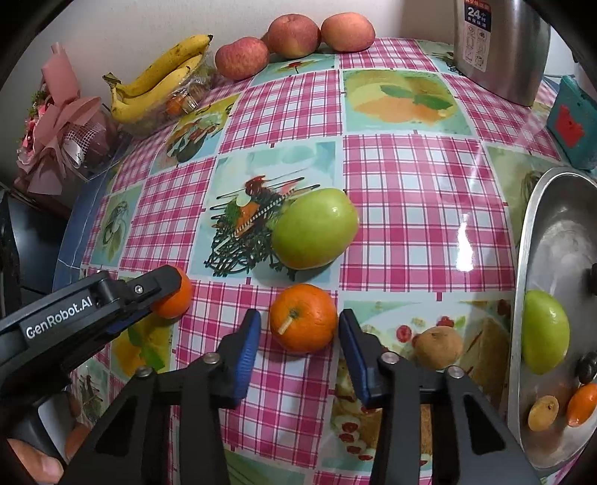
Q: Judge whether the green apple located at column 314, row 233 lies more than 10 inches away from the camera. Answer yes or no.
A: no
Q: I want to know how far the spot at pixel column 407, row 83 is from the camera. No need to be exact. Answer in a sentence.
A: The spot at pixel column 407, row 83 sits 7 inches from the camera.
Q: Depth of the brown fruit located at column 438, row 344 from the viewer? No need to be exact. Answer in a sentence.
A: Seen from the camera, the brown fruit located at column 438, row 344 lies at a depth of 4 inches.
Q: Work out how far the spot at pixel column 150, row 238 is from the camera's viewpoint. No need to be exact. Answer in a sentence.
A: The distance from the camera to the spot at pixel column 150, row 238 comes out to 8 inches.
Q: Farther one, the spot at pixel column 261, row 208 or the spot at pixel column 385, row 253? Answer in a sentence.
A: Looking at the spot at pixel column 261, row 208 and the spot at pixel column 385, row 253, the one further back is the spot at pixel column 261, row 208.
